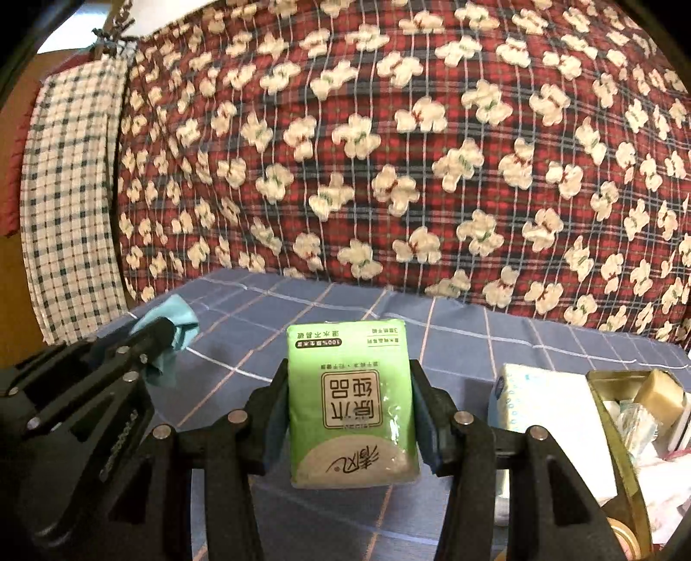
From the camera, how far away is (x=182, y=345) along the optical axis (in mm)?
144

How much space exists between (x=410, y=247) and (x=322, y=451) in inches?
14.34

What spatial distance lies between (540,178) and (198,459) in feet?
1.535

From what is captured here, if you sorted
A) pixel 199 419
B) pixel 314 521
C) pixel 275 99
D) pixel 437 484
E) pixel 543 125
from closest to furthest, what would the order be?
pixel 314 521 → pixel 437 484 → pixel 199 419 → pixel 543 125 → pixel 275 99

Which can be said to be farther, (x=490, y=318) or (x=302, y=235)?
(x=302, y=235)

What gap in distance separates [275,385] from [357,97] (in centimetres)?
41.2

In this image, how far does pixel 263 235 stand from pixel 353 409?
1.534ft

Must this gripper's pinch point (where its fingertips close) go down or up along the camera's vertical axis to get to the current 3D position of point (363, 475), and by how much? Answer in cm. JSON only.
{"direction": "down", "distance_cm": 2.6}

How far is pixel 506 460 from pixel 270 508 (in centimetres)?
14.6

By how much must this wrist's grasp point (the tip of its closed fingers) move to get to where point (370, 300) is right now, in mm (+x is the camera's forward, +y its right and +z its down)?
(291, 33, -31)

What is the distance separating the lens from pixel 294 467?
8.2cm

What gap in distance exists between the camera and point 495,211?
0.339 m

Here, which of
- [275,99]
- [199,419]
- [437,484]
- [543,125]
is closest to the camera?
[437,484]

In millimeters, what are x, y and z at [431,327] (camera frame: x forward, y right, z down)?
(348, 113, 42)

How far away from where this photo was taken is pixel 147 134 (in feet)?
1.625

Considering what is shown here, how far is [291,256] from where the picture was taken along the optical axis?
19.54 inches

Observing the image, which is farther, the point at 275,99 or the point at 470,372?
the point at 275,99

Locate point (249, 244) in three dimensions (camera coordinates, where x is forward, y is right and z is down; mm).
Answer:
(527, -210, -112)

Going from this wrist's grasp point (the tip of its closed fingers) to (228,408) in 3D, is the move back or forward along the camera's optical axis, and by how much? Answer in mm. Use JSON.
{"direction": "forward", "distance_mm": 73}

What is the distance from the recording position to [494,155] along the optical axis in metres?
0.302

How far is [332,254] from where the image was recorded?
17.99 inches

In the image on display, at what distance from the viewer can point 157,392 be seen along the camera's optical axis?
202mm

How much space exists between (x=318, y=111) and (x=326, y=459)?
1.469 feet

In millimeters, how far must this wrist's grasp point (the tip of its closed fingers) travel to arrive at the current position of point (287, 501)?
105

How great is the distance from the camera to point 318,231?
0.439m

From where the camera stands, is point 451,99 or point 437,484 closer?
point 437,484

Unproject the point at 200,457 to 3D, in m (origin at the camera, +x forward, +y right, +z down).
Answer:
(0.061, -0.045, 0.049)
